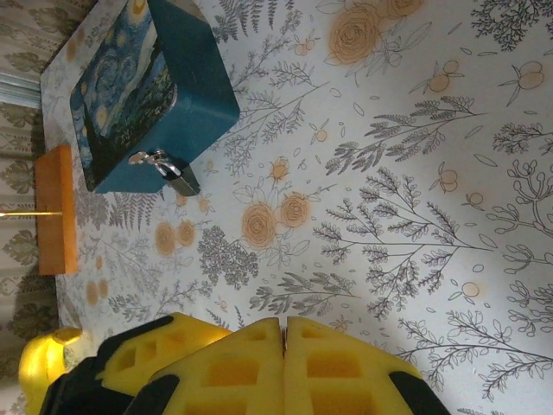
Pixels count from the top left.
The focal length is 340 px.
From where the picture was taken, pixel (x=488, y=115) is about 19.7 centimetres away.
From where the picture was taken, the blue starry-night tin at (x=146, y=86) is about 28.5 centimetres away.
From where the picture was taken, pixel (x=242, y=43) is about 32.0 centimetres away.
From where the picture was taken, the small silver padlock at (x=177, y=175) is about 33.6 centimetres away.
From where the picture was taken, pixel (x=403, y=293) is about 22.7 centimetres away.
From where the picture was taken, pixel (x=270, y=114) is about 29.9 centimetres away.
